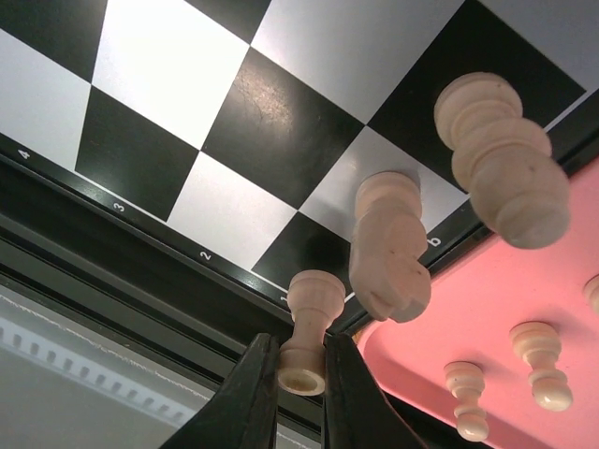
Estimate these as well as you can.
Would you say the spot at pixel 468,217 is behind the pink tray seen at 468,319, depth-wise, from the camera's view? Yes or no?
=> No
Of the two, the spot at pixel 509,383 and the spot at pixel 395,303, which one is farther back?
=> spot at pixel 509,383
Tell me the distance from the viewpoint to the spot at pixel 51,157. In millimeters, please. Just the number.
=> 111
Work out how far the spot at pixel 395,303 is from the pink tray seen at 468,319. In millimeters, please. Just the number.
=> 88
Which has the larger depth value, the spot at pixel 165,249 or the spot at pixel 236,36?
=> spot at pixel 165,249
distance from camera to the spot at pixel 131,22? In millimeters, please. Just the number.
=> 82
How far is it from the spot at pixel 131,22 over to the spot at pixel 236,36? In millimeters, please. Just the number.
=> 25
